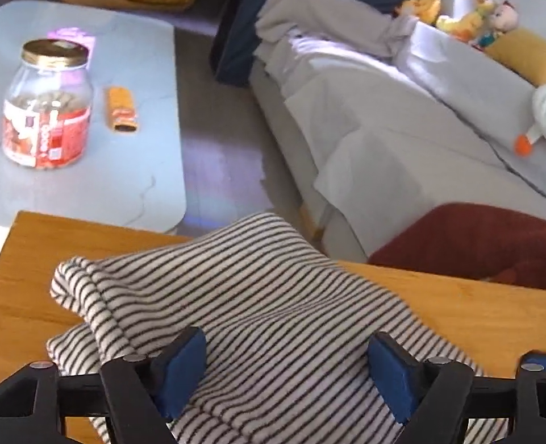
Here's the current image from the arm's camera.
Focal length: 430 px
What distance is there between the wooden table @ (23, 261) and the grey sofa @ (426, 136) (cm)? Return JSON. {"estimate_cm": 105.7}
Based on this photo, what's the distance between the orange packet @ (122, 116) and the dark red garment @ (540, 261) (cm)? Return JSON. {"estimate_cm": 69.9}
Camera distance of the orange packet @ (122, 116) (cm)? Return JSON. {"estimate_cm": 63.7}
the depth at the grey sofa @ (426, 136) (cm)? Return JSON. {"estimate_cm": 108.2}
